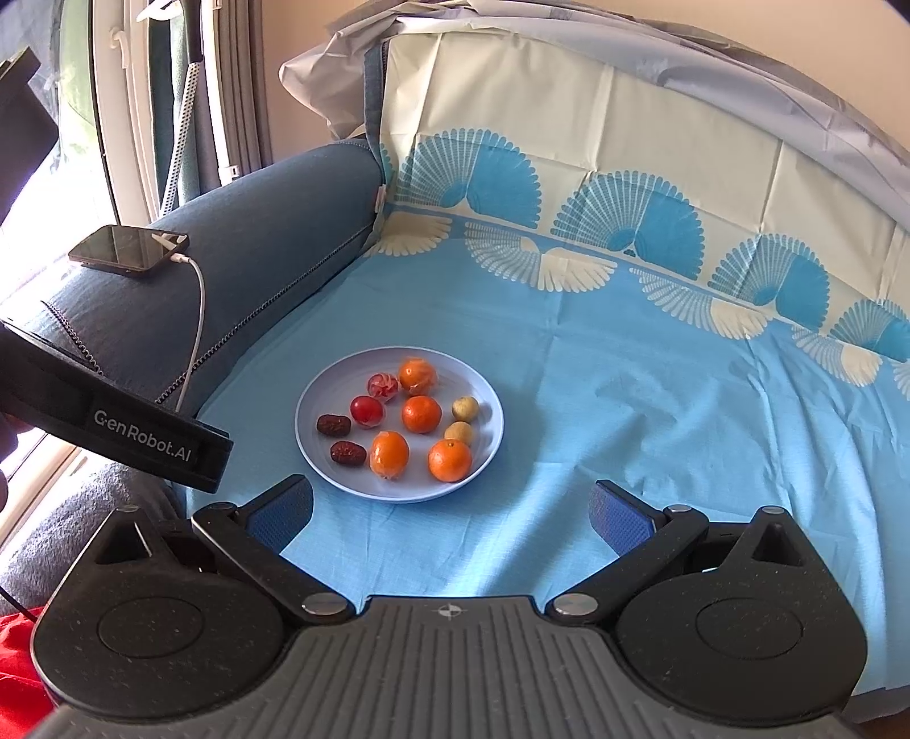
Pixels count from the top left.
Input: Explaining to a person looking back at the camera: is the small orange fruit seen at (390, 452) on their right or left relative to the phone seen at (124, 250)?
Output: left
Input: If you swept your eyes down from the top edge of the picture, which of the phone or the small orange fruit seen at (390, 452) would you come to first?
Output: the phone
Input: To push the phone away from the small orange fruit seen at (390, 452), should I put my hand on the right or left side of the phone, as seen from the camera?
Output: right
